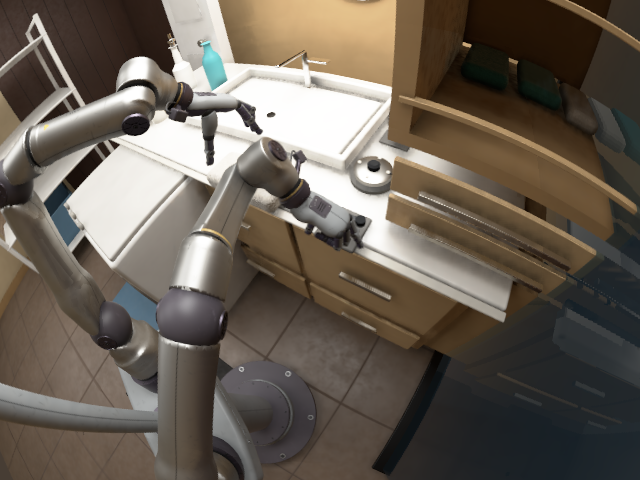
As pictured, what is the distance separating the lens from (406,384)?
1.24 meters

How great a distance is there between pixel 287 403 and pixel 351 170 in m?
1.02

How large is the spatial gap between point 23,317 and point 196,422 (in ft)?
9.81

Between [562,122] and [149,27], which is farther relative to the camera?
[149,27]

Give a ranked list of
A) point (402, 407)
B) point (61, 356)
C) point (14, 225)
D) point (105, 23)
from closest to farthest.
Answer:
point (14, 225), point (402, 407), point (61, 356), point (105, 23)

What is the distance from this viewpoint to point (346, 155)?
77.3cm

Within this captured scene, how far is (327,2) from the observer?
1120 mm

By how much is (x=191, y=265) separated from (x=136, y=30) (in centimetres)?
315.7

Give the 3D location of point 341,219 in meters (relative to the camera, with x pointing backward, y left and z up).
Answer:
(-0.546, -0.042, 0.040)

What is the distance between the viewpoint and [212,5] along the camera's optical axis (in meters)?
1.11

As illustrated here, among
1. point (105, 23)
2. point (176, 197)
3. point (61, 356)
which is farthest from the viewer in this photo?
point (105, 23)

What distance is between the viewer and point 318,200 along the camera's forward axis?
0.54 m

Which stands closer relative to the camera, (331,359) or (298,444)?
(298,444)

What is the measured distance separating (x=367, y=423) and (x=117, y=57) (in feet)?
11.99

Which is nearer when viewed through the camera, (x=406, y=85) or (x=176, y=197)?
(x=406, y=85)

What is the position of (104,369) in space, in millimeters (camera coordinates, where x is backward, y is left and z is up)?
(-1345, 1414, -849)

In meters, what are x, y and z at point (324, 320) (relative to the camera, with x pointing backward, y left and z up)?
(-1.464, -0.024, -0.427)

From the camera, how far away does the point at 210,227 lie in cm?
37.9

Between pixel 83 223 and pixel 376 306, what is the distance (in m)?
1.19

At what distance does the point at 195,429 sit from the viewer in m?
0.29

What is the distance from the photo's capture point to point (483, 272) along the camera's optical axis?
1.979 ft

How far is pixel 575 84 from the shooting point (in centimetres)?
55.4

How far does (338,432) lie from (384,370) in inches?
15.28
